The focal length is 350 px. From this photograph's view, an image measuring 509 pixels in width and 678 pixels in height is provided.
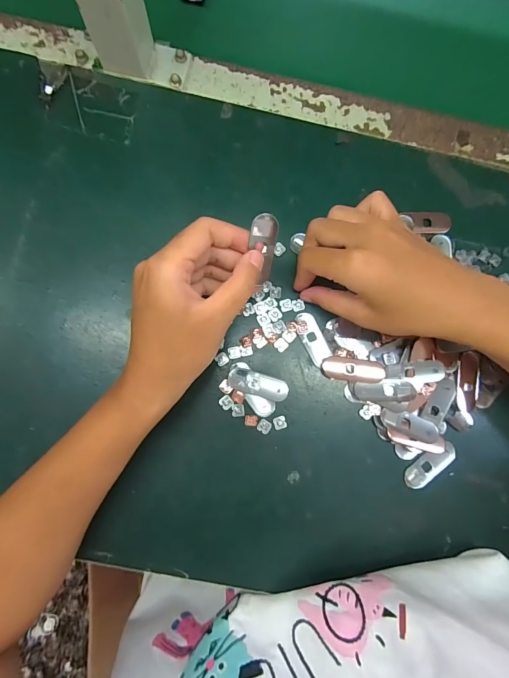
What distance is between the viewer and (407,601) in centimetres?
22.5

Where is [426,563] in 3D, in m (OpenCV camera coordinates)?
(0.129, 0.168, 0.263)

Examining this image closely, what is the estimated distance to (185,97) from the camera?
0.32 meters

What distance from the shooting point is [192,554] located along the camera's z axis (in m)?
0.28

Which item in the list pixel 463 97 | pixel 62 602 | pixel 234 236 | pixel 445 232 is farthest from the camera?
pixel 62 602

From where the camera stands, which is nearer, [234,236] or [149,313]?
[149,313]

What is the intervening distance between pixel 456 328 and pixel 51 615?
1142mm

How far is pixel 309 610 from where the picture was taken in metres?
0.24

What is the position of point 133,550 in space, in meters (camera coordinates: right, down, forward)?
(-0.093, 0.164, 0.272)

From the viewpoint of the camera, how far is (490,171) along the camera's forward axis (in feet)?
1.07

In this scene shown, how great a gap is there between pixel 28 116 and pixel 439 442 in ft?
1.46

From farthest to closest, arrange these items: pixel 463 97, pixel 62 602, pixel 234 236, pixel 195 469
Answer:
pixel 62 602 → pixel 463 97 → pixel 195 469 → pixel 234 236

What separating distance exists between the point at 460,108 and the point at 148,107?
1.277 ft

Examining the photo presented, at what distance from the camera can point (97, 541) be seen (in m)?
0.27

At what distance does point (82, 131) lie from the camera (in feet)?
1.01

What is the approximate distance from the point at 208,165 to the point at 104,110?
0.10 m

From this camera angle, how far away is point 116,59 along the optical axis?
0.30m

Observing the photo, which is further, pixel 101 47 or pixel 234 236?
pixel 101 47

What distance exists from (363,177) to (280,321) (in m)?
0.15

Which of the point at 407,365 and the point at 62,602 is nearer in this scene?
the point at 407,365

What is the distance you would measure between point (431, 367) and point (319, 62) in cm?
38.3

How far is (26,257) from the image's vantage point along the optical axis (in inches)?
11.46

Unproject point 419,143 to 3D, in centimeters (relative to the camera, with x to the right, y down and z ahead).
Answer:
(15.2, -18.1, 32.4)
